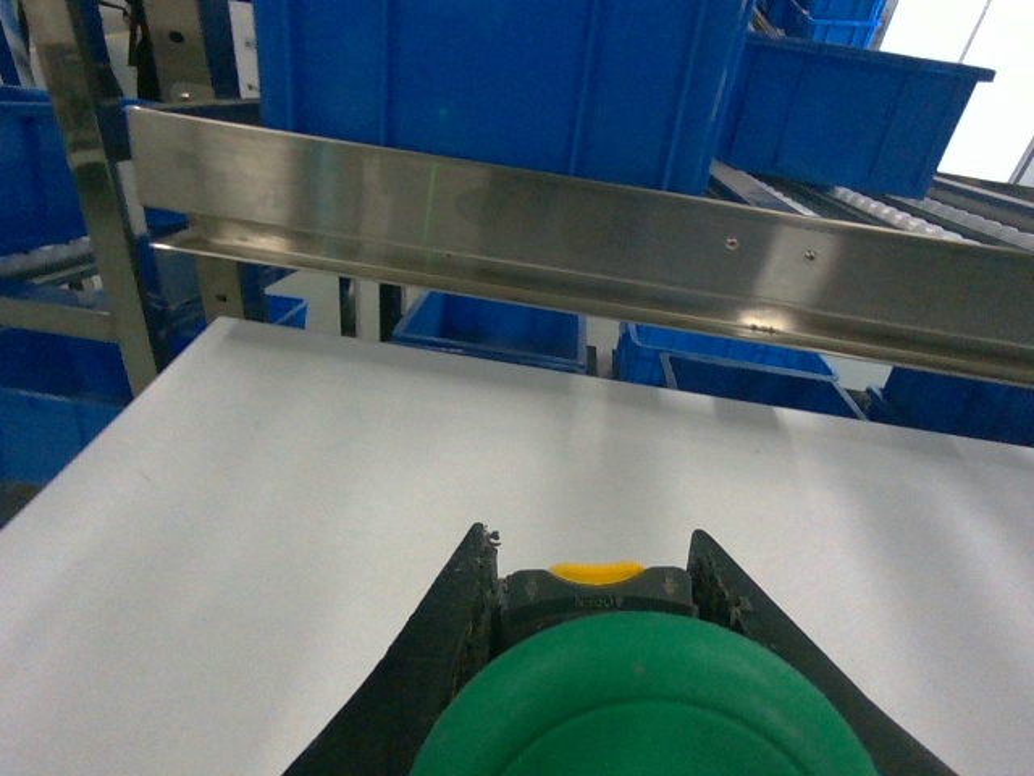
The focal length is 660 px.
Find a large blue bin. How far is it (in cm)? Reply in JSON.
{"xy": [598, 89], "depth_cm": 44.2}
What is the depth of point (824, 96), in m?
0.873
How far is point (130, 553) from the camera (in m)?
0.376
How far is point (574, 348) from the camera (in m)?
1.197
